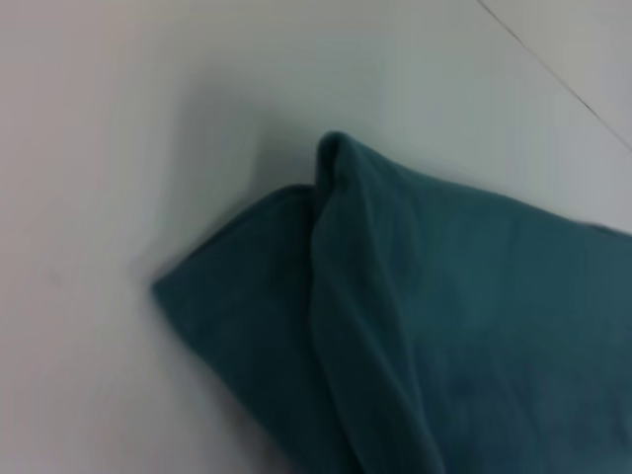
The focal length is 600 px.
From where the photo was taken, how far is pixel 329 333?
0.215m

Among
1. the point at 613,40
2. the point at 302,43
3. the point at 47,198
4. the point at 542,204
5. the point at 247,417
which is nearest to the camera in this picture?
the point at 47,198

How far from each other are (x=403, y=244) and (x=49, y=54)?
0.510 ft

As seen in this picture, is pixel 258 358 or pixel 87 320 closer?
pixel 87 320

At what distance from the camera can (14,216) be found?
160 millimetres

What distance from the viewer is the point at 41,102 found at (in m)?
0.170

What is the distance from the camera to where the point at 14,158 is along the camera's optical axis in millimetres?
162

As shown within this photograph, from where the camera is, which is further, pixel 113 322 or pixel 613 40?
pixel 613 40

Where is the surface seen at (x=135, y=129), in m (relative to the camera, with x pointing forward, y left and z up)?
(0.188, 0.054, 0.035)

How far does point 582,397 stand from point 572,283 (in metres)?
0.067

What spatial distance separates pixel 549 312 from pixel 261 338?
0.207 m

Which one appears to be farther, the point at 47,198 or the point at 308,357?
the point at 308,357

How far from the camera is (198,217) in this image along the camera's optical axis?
7.79 inches

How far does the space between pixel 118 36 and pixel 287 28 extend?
0.076m

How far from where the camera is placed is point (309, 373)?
8.34 inches

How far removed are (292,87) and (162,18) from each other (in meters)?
0.057

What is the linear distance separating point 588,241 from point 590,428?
120 millimetres

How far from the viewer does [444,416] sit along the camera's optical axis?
0.264 m

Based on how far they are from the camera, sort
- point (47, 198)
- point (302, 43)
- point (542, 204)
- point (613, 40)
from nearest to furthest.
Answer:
point (47, 198)
point (302, 43)
point (542, 204)
point (613, 40)

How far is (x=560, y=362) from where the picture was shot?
1.104 ft

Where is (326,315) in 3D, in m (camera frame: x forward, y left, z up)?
(0.215, -0.006, -0.027)

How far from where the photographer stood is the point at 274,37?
0.236 meters

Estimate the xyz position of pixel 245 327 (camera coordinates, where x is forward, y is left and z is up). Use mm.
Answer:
(197, 21, -28)
